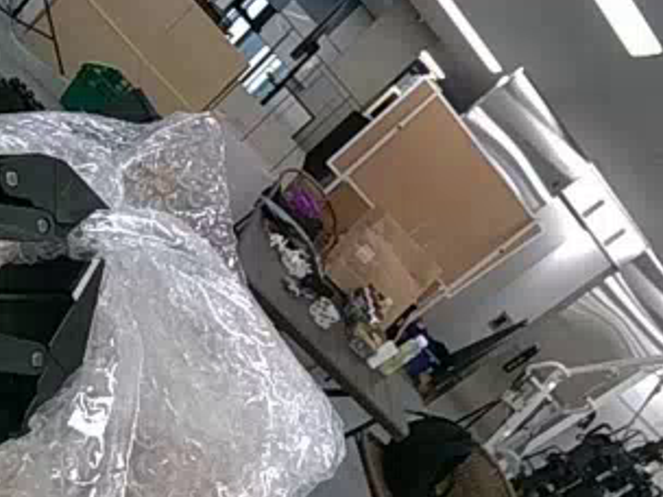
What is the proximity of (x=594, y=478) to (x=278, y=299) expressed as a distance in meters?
2.29

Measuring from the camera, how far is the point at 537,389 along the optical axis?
3318 millimetres

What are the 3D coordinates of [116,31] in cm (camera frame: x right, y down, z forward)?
(-144.1, -145.6, 310.4)

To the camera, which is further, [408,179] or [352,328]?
[408,179]

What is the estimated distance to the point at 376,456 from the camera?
1920mm

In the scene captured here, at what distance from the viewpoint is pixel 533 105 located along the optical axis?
4.06 metres

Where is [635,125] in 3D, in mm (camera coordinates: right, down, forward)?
(2187, -889, 3478)

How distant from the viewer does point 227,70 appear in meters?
3.20

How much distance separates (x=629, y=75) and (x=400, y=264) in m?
2.36

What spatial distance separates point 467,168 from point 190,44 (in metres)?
2.11

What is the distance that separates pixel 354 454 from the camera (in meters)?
2.72

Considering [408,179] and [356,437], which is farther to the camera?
[408,179]

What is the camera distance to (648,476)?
266.8 cm

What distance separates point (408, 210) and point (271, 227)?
6.760ft

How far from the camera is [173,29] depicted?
3.10 m

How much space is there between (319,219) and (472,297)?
2.60m

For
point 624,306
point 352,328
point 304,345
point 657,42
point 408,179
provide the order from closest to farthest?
point 304,345 → point 352,328 → point 657,42 → point 408,179 → point 624,306

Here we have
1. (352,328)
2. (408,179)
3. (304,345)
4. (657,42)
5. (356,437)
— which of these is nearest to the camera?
(304,345)

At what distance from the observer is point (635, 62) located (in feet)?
9.63

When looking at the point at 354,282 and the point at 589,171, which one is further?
the point at 589,171

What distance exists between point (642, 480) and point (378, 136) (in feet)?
8.43

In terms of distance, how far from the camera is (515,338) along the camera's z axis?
4482 millimetres

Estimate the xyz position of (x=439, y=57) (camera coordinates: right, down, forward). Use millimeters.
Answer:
(1326, -2360, 5899)
